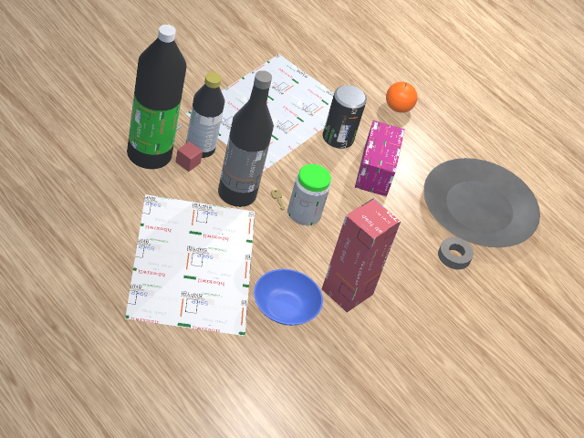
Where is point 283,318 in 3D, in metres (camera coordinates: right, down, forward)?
(-0.015, 0.177, 2.199)

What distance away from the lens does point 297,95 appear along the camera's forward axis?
2.61 metres

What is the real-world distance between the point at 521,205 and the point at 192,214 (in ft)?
2.20

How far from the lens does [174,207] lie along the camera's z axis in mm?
2332

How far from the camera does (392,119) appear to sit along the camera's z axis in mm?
2614

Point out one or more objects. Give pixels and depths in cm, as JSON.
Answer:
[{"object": "box", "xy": [360, 255], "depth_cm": 213.4}, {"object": "bottle", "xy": [156, 101], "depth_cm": 225.6}]

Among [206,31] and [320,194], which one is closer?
[320,194]

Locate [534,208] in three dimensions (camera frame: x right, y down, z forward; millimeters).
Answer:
(487, -21, 2489)

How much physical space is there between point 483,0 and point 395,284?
3.122ft

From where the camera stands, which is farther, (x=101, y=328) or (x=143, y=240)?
(x=143, y=240)

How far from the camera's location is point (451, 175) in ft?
8.26

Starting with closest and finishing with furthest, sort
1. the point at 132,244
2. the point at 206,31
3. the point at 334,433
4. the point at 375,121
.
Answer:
the point at 334,433, the point at 132,244, the point at 375,121, the point at 206,31

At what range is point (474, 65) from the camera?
2.79 m

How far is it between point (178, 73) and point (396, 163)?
478 mm

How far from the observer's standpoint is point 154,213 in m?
2.31

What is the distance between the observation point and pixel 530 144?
2642 mm

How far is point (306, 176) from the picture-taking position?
2294mm

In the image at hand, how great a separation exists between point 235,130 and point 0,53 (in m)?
0.60
